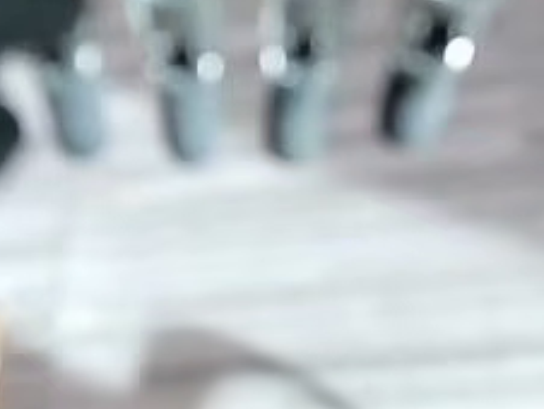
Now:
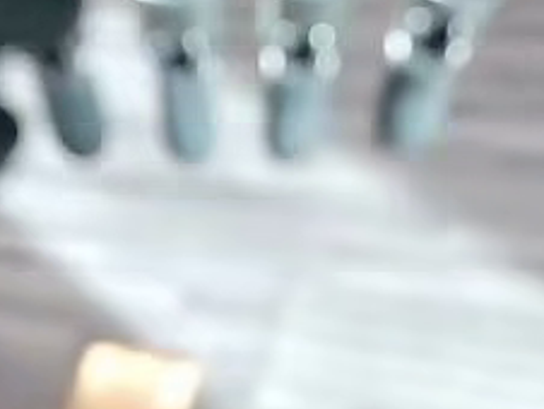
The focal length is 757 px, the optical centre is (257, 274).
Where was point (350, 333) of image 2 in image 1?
[128, 244]
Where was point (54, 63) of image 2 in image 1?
on the gripper
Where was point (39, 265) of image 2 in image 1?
out of view
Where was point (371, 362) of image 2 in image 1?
[151, 263]
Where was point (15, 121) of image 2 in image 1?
on the gripper
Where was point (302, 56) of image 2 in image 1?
on the gripper
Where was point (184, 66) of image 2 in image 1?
on the gripper
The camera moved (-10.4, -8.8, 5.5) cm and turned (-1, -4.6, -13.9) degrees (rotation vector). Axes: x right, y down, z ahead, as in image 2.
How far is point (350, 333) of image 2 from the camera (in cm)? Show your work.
Match in image 1: (128, 244)
Lens distortion: small
With the camera's turn undone = (128, 244) rotated by (1, 4.6, 13.9) degrees = (202, 209)
Parallax in x = 202 - 350 = -148 px
Pixels from centre = 202 - 257 = -55 px
Depth = (focal length * move right - pixels from centre * move ahead) / parallax = (757 * (-10.4) - (-55) * 5.5) / (-148) = (-7872.8 - (-302.5)) / (-148) = -7570.3 / (-148) = 51.2 cm
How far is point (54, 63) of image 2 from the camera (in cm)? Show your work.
Match in image 1: it moves with the camera, so can't triangulate
Estimated depth: about 16.7 cm
